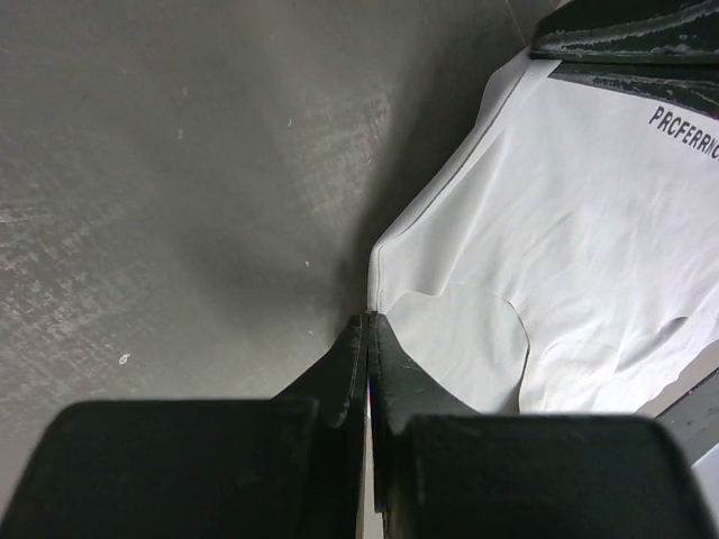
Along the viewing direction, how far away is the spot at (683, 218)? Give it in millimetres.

229

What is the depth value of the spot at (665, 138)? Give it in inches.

7.7

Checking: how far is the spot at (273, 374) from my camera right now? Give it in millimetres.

161

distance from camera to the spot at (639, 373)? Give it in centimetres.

28.3

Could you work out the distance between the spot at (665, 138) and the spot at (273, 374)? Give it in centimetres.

19.7

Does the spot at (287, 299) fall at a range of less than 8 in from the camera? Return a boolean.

True

